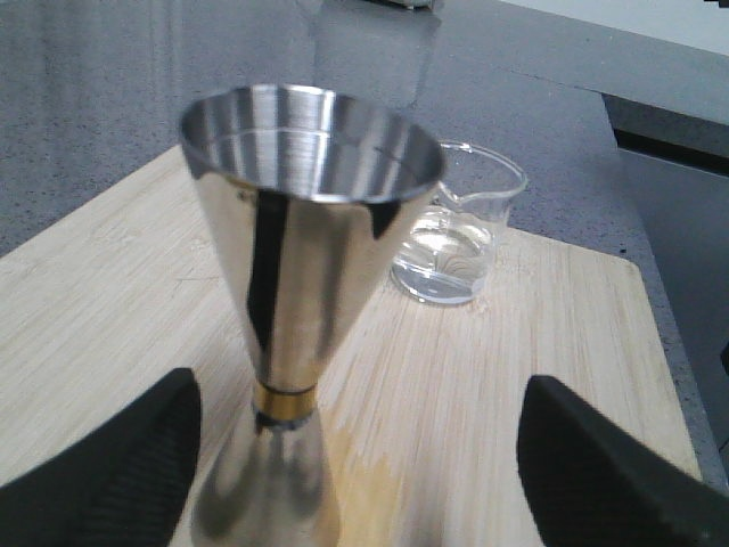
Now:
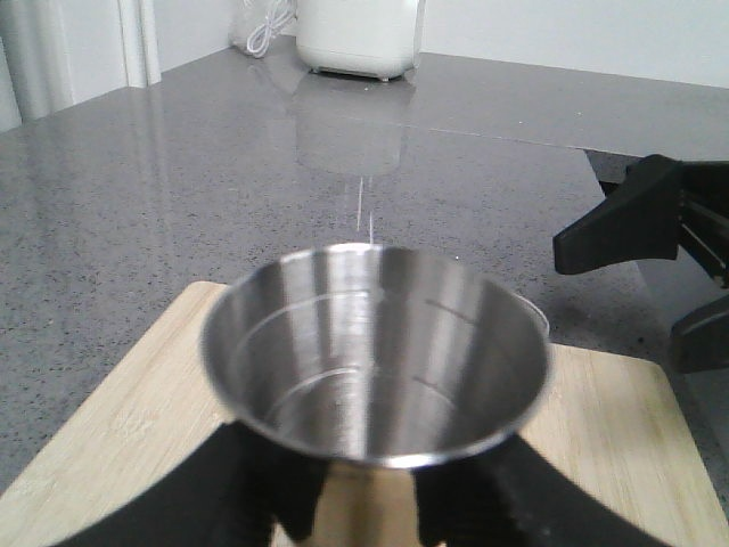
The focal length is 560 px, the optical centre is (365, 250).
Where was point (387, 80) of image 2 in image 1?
[413, 8]
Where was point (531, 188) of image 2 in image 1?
[541, 117]
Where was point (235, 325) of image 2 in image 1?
moved
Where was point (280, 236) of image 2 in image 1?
hidden
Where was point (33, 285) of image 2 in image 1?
[34, 125]
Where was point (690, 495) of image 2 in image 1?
[642, 363]
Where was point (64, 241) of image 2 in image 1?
[68, 95]
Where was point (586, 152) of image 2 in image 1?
[603, 95]
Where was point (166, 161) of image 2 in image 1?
[178, 45]
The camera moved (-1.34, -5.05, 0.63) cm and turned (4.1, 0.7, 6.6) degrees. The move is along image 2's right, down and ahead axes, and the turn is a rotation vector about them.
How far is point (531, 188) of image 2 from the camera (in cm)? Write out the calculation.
In image 1: (541, 117)
Lens distortion: small
Without the rotation = (541, 117) rotated by (-4.1, -0.7, -6.6) degrees = (517, 141)
Parallax in y = 141 - 188 = -47 px
Pixels from centre = 141 - 250 = -109 px
Depth = (focal length * move down - pixels from centre * move ahead) / parallax = (560 * (-5.05) - (-109) * 0.63) / (-47) = (-2828 - (-68.67)) / (-47) = -2759.33 / (-47) = 58.7 cm
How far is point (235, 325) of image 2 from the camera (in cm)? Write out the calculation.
In image 1: it moved, so can't triangulate
Depth by eye ~ 10.4 cm
